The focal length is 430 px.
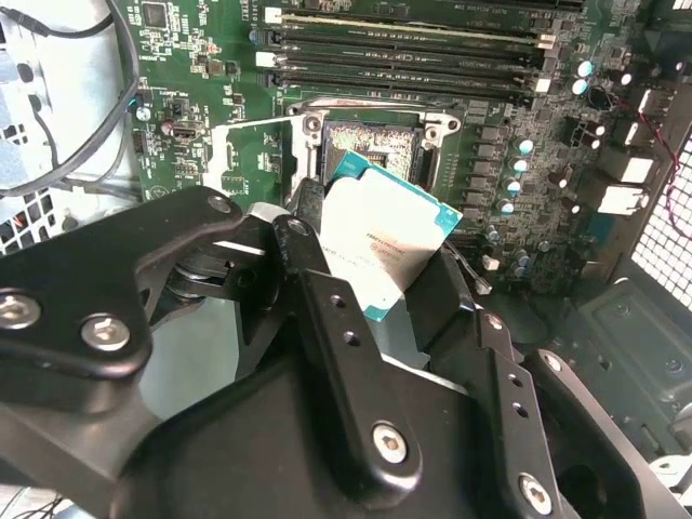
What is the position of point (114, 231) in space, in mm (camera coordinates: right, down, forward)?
(-44, -5, 81)

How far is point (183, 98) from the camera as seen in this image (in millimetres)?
247

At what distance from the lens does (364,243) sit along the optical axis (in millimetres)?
142

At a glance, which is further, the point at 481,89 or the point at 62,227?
the point at 62,227

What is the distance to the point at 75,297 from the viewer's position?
65 mm

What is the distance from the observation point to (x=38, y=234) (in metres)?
0.273

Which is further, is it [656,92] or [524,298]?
[524,298]

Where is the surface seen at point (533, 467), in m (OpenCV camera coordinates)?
(0.032, 0.035, 0.071)

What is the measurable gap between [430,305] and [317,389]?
71 millimetres

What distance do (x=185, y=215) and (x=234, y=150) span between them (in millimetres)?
181

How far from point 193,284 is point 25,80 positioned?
0.777 feet

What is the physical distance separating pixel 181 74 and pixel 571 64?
0.727 ft

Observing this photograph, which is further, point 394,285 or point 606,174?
point 606,174

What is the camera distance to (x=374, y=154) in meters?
0.262

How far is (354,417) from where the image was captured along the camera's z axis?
0.064 meters

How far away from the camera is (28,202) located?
0.262m

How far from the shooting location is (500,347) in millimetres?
107

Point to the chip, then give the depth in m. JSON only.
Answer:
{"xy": [380, 234], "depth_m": 0.141}
